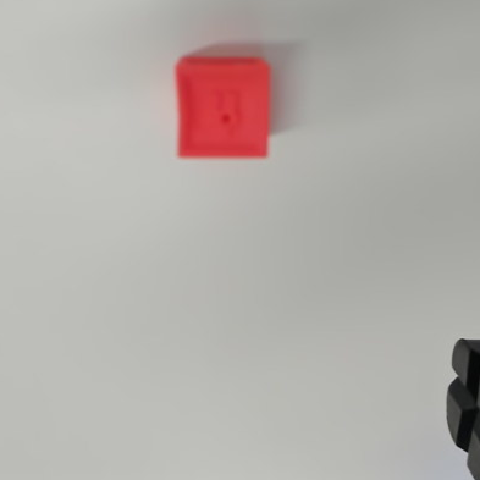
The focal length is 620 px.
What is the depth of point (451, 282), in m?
0.442
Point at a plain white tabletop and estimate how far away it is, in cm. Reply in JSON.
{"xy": [1, 138], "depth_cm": 41.7}
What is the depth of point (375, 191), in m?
0.423
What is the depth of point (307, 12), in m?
0.390
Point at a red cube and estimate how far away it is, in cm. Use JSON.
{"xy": [225, 108], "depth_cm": 35.9}
